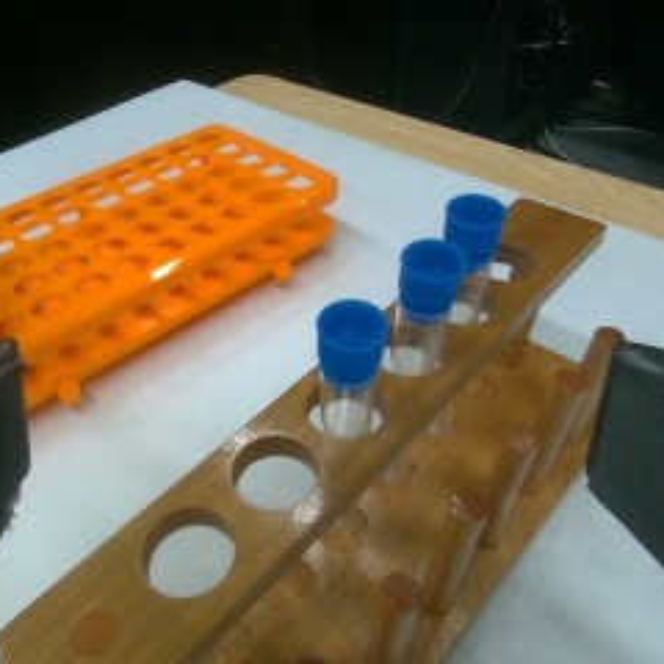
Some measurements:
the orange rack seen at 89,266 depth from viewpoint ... 0.300 m.
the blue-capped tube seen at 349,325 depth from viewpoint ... 0.142 m.
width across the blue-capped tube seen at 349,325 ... 0.013 m.
